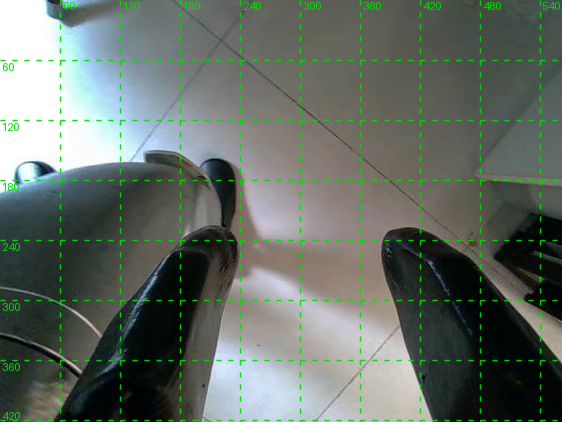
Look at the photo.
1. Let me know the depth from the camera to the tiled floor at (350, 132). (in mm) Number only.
610
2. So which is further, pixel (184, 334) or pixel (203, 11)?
pixel (203, 11)
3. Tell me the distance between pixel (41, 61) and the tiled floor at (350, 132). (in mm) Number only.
531
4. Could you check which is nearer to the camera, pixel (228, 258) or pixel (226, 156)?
pixel (228, 258)
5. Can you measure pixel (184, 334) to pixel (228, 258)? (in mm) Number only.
34
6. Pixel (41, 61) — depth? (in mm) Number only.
576
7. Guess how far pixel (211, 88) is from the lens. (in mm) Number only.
590
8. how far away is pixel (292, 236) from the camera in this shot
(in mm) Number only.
638
